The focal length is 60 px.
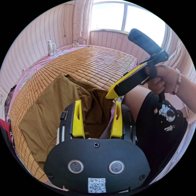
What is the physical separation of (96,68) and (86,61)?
16.5cm

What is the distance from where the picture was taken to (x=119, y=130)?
66 mm

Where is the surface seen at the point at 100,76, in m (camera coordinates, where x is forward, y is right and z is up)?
(0.330, 0.006, 0.140)

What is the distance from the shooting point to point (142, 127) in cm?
17.4

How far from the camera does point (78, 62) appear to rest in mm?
434

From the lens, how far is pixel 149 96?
192 millimetres

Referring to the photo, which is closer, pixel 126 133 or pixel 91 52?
pixel 126 133

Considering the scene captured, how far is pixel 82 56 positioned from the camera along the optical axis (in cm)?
52.4

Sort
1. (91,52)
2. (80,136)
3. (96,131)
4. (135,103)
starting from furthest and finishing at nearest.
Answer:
(91,52)
(135,103)
(96,131)
(80,136)

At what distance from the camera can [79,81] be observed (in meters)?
0.288

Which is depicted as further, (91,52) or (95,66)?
(91,52)

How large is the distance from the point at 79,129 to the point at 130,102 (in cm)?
27.2

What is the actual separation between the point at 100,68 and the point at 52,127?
1.462 ft

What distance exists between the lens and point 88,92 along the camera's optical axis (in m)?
0.250

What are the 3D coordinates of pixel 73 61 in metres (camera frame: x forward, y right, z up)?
(0.448, -0.251, 0.363)

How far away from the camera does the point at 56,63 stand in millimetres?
455

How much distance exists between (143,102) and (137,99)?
35 mm

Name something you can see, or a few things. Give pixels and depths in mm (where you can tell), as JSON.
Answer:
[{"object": "brown long sleeve", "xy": [61, 106], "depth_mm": 214}, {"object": "woven bamboo mat", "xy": [96, 63], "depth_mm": 420}, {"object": "small white fan", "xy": [51, 46]}, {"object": "bright window", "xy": [126, 16]}]
